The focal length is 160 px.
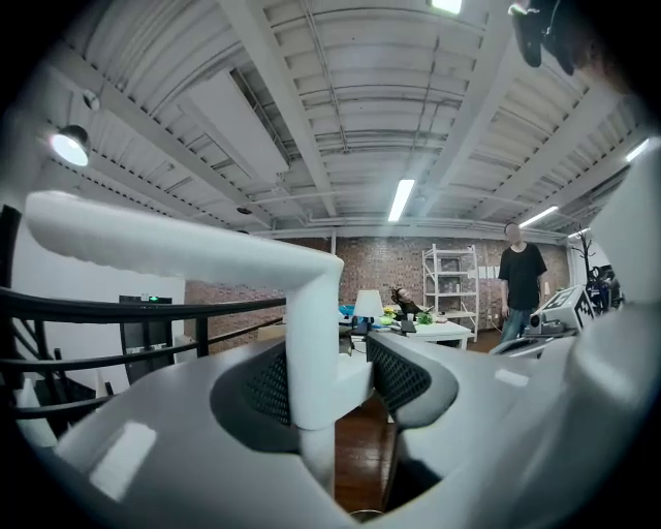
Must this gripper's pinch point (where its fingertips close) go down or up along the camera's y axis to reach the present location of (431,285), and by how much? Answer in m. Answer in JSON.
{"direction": "down", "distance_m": 0.553}

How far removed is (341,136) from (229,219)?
420.4 cm

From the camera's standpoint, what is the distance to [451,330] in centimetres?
115.2

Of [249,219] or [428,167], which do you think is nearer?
[428,167]

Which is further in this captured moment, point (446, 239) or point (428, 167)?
point (446, 239)

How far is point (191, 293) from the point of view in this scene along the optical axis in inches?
179.26

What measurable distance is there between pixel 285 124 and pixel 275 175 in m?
0.73

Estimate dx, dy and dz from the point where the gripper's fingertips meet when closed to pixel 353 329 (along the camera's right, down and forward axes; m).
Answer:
(0.211, 0.612, 1.298)

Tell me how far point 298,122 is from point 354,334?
2109 millimetres

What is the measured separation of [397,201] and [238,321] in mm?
4934

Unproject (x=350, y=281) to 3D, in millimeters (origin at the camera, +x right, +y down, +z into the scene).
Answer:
(469, 520, 3638)

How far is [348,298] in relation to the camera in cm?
356.3

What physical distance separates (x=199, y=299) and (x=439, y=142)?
733.6 centimetres

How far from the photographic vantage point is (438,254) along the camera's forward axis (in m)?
2.92

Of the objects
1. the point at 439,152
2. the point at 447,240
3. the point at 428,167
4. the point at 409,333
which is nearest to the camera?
the point at 409,333

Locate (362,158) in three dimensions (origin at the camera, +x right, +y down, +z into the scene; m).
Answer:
(0.473, -1.531, 2.102)

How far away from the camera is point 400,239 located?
3588 millimetres

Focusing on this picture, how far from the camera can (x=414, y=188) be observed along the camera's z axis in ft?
8.75

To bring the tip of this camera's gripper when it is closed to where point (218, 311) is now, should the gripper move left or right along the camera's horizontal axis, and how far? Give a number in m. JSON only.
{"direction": "left", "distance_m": 0.739}

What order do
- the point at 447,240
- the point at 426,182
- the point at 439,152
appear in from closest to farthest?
the point at 439,152 → the point at 426,182 → the point at 447,240

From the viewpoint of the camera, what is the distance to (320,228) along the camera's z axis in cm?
390.4

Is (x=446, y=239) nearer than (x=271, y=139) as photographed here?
No

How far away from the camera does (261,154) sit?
1648mm

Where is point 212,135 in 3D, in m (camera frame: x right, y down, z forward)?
(-1.344, -1.407, 1.229)

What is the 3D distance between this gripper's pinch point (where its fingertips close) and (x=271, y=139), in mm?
2071

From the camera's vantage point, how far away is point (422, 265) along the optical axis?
11.041ft

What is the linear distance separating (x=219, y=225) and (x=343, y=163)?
4.40 meters
